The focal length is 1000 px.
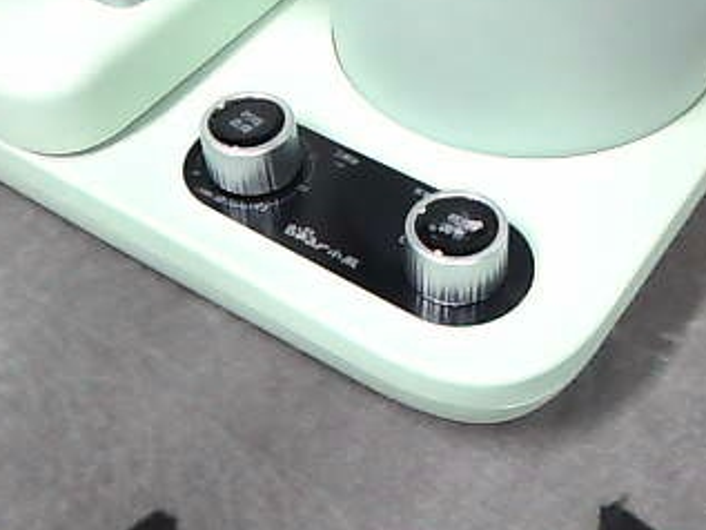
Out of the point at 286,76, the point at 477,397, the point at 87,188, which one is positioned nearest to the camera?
the point at 477,397

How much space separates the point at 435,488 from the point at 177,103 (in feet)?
0.561

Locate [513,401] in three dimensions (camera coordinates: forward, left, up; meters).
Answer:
(0.306, -0.049, -0.042)

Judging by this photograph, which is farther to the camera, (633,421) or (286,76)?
(286,76)

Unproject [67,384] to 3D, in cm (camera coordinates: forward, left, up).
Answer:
(37.0, 10.4, -4.4)

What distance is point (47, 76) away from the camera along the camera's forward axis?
350mm

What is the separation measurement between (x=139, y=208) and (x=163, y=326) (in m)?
0.055

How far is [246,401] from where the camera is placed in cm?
36.2

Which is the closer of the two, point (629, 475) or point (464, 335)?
point (464, 335)

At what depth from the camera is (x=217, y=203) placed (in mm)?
347

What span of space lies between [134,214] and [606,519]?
0.831 feet

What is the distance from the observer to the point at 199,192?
349mm

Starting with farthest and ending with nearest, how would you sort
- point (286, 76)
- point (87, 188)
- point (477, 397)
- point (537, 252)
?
point (286, 76)
point (87, 188)
point (537, 252)
point (477, 397)

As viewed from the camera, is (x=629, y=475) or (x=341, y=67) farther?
(x=341, y=67)

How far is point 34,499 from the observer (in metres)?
0.341

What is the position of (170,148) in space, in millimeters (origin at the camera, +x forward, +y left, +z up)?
(367, 66, 42)

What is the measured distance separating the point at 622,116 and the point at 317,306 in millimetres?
126

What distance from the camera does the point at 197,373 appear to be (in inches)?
14.59

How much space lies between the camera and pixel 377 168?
0.355 metres

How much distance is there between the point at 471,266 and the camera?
1.009 feet

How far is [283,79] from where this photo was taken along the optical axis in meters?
0.390

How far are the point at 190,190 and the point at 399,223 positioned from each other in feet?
0.244

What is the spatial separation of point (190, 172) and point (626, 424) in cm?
17.7
